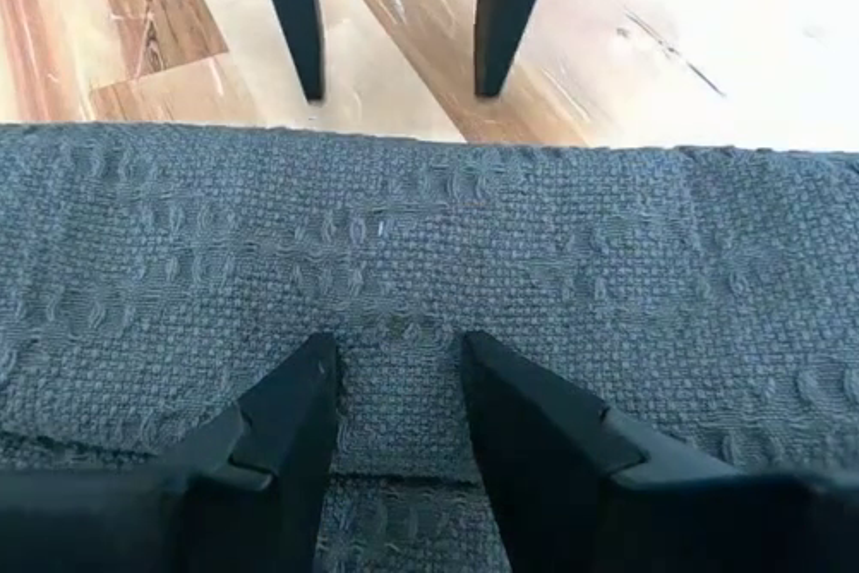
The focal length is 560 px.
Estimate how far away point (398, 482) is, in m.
0.10
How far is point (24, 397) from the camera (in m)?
0.10
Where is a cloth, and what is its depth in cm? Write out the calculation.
Location: (69, 275)
Edges: (343, 489), (357, 137)
Size in the image = √((357 − 343)² + (489 − 137)²) = 352 px
Real size ≈ 7.7 cm
Distance from the camera = focal length × real size ÷ size in the image = 560 × 7.7 ÷ 352 = 12.2 cm
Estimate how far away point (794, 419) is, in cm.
10.3
